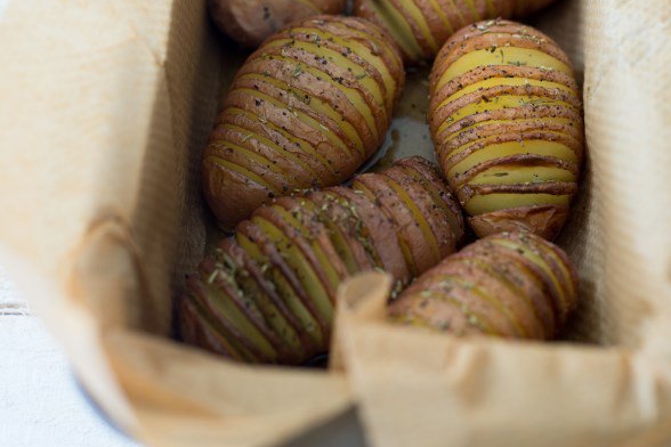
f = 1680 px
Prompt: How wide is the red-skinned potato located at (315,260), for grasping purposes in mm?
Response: roughly 46 millimeters

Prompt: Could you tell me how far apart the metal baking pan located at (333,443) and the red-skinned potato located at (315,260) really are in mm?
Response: roughly 84 millimeters

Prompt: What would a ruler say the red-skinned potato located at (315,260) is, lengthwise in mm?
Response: roughly 88 millimeters

